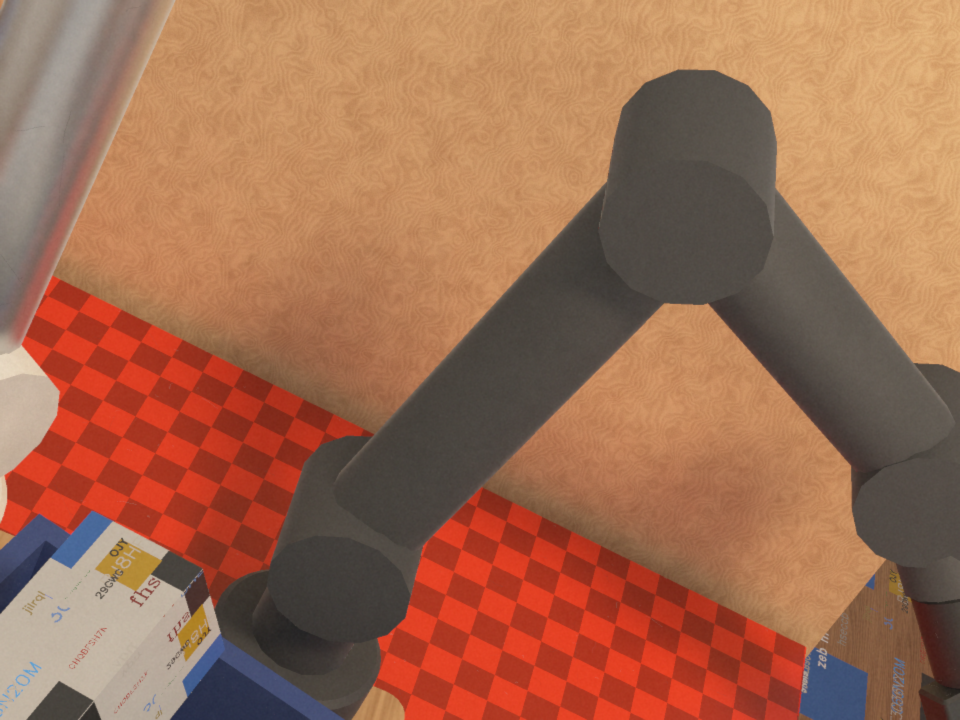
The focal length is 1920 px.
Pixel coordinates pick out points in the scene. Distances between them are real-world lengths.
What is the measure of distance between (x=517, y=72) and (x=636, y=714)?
416 mm

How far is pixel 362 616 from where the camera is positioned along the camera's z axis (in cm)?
103.9

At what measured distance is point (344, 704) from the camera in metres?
1.09

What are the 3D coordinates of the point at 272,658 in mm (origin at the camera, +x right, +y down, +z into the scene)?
(-118, 170, 1091)

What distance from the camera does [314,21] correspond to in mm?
1175

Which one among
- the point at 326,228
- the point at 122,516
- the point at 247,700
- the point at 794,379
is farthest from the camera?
the point at 326,228

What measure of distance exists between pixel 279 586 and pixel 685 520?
15.29 inches

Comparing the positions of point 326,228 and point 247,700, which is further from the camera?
point 326,228

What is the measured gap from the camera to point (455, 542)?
128.0 centimetres

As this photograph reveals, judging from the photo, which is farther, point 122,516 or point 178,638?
point 122,516

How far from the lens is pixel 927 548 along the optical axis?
1.04 m

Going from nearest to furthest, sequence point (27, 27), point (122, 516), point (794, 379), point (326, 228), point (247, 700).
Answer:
1. point (27, 27)
2. point (794, 379)
3. point (247, 700)
4. point (122, 516)
5. point (326, 228)

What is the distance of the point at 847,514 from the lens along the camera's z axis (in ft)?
4.26

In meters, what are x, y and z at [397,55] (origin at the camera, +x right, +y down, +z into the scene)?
(-0.051, -0.187, 1.176)

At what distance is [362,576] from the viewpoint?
102.1 centimetres

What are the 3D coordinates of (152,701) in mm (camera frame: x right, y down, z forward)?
(-155, 161, 904)

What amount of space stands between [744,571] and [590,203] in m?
0.50

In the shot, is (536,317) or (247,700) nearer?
(536,317)

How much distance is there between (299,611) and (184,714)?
0.288ft

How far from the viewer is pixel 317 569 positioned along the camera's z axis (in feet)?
3.36

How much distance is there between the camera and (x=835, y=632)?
114.00 inches

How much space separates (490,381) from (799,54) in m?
0.31

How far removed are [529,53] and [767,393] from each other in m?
0.28
